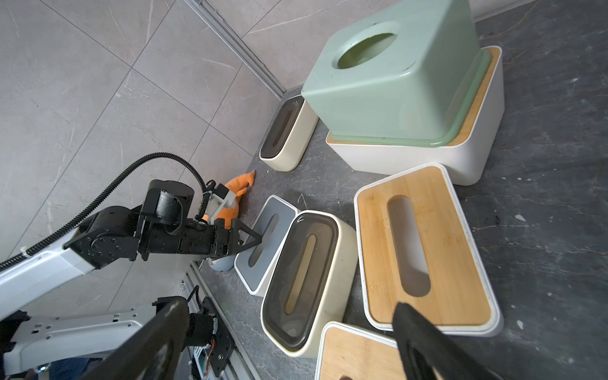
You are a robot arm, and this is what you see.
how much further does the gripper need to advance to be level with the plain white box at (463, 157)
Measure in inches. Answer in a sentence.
Counting only the direction the gripper points, the plain white box at (463, 157) is ahead of the jaw tips by 6.8in.
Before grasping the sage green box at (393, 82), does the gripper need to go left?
No
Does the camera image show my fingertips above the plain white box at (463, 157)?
No.
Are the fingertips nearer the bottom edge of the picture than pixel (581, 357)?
No.
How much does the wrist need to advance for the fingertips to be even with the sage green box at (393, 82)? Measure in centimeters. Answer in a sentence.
In the pointing direction, the distance still to close between the jaws and the sage green box at (393, 82) is 16.1cm.
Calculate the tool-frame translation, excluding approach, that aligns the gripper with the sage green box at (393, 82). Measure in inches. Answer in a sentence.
The in-plane displacement from the gripper axis to the sage green box at (393, 82) amounts to 3.7in to the right and 3.3in up.
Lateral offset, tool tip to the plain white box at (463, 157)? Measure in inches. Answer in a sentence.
With respect to the gripper tips, the lateral displacement of the plain white box at (463, 157) is 7.6in to the right.
